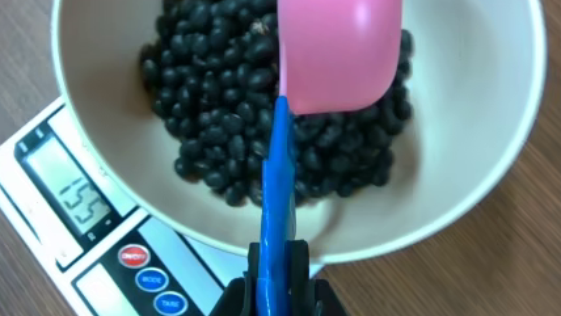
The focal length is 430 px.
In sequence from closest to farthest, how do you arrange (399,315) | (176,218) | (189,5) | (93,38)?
(176,218), (93,38), (189,5), (399,315)

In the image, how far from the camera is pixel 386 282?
0.225 meters

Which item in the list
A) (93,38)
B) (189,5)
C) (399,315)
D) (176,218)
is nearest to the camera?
(176,218)

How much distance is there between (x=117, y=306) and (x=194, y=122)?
0.095 meters

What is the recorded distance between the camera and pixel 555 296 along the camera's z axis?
226 millimetres

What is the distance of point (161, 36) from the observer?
0.192 metres

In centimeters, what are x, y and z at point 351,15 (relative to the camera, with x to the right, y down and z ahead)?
(2.0, -3.9, 11.5)

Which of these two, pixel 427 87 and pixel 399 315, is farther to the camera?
pixel 399 315

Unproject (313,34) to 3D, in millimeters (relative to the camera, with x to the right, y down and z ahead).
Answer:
(9, -35, 118)

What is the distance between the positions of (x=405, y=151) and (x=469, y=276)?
8.6 cm

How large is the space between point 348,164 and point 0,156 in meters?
0.175

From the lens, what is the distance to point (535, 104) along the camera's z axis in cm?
13.8

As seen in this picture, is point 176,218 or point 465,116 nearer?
point 176,218

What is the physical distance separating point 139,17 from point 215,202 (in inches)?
3.44

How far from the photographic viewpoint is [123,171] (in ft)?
0.442

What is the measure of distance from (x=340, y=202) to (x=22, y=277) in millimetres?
167

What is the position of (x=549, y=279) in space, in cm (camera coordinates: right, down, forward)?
(14.5, 6.5, 22.8)

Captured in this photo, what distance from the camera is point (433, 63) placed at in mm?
198

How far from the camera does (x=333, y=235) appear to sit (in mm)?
164

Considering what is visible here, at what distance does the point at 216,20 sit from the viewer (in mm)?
182

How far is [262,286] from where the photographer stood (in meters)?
0.083

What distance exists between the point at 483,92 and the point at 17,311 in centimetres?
24.1
